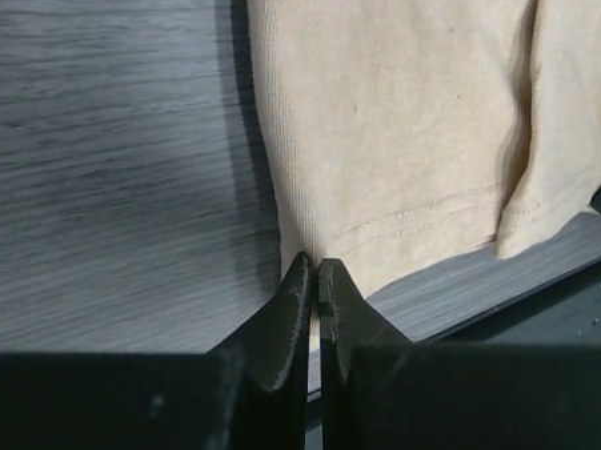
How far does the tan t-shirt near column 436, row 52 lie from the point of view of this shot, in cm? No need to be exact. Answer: 16 centimeters
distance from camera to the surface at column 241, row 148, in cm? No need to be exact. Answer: 14 centimeters
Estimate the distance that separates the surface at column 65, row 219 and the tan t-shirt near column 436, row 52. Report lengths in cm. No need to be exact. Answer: 11 centimeters
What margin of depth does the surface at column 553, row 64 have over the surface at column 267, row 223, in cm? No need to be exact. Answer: 3 centimeters
